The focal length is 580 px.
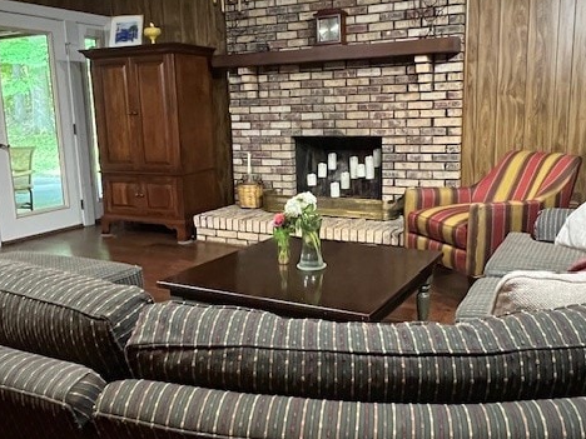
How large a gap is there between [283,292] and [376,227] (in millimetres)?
2266

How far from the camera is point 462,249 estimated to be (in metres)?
3.33

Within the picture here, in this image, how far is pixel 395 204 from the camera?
15.6ft

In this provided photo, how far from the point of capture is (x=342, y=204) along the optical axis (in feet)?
16.0

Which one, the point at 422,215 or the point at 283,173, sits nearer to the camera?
the point at 422,215

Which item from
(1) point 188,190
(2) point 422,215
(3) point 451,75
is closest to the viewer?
(2) point 422,215

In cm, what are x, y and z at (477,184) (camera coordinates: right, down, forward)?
(126, -24, 397)

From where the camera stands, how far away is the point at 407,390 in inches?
36.0

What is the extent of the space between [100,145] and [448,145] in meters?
3.13

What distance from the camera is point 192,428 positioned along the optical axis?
2.96 ft

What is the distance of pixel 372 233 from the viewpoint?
4.34 meters

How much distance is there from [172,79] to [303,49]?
45.0 inches

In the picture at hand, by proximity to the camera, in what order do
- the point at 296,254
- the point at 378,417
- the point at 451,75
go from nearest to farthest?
the point at 378,417 → the point at 296,254 → the point at 451,75

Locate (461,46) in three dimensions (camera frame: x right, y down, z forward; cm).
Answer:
(125, -129, 433)

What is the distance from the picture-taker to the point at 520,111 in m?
4.36

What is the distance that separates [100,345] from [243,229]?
3774 mm

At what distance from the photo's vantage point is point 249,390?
3.15ft

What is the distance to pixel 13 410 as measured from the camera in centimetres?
107

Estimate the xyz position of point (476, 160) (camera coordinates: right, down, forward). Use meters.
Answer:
(1.44, -0.46, 4.56)

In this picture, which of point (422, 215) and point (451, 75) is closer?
point (422, 215)

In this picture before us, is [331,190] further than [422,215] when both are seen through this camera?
Yes

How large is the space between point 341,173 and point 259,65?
1179 millimetres

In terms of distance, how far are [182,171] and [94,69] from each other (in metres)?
1.28
